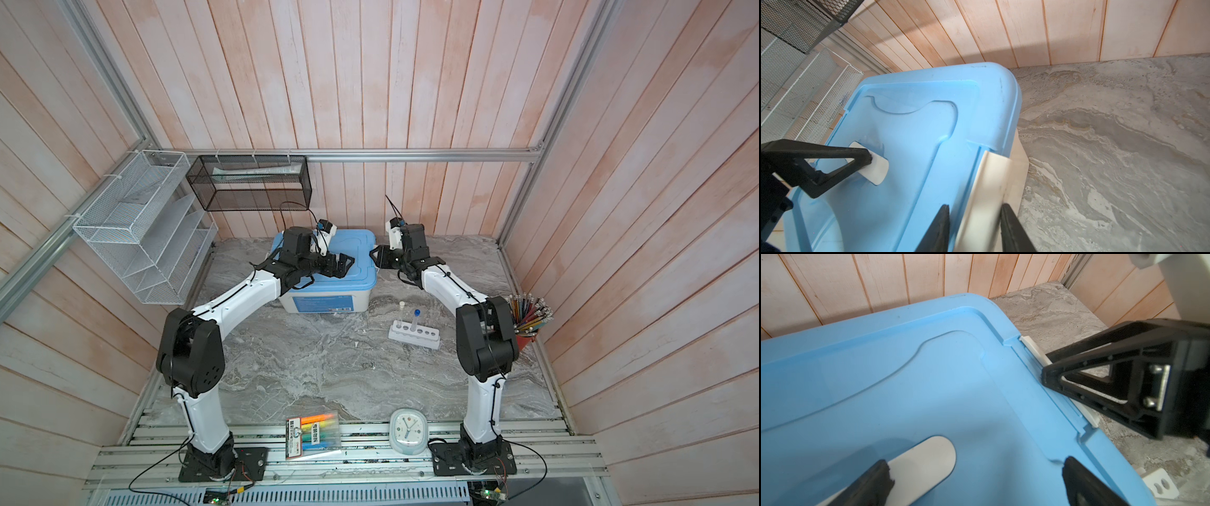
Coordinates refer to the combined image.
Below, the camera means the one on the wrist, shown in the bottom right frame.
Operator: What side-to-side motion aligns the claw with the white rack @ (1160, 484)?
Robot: right 11.2 inches
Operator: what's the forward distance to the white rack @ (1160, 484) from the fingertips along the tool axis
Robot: 3.9 inches
